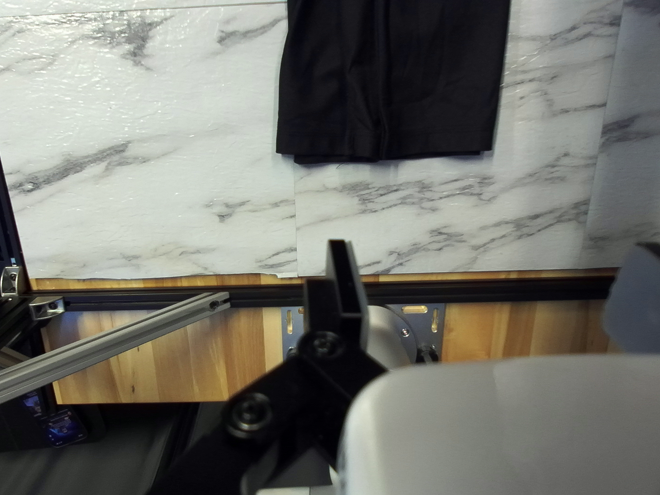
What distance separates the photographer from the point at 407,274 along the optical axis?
0.550 metres

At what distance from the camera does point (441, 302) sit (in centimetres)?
56.0

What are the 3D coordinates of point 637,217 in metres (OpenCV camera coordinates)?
(0.320, -0.032, 0.543)

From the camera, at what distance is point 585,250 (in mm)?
552

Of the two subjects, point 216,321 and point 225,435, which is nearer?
point 225,435

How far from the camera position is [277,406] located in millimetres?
96

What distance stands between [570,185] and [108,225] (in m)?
0.489

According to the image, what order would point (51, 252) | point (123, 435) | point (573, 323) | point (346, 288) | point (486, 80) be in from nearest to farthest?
point (346, 288) → point (486, 80) → point (51, 252) → point (573, 323) → point (123, 435)

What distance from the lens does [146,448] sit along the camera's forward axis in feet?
3.224

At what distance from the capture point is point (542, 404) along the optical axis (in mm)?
75

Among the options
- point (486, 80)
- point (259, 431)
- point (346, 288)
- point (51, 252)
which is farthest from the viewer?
point (51, 252)

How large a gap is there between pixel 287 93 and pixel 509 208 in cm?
26.2

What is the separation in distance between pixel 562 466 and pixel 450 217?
0.477 m

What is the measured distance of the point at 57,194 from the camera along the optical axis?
49.1cm

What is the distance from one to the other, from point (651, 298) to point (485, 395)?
9.2cm

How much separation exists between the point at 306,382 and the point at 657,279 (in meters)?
0.102

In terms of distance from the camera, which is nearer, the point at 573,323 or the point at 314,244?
the point at 314,244

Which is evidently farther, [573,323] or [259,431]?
[573,323]

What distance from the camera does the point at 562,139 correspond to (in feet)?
1.673

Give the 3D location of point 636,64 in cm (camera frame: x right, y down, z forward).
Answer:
(28.8, -17.3, 49.1)

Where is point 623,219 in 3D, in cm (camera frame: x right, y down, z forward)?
(30.6, -3.0, 54.2)

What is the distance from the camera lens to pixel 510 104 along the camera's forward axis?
0.495 metres
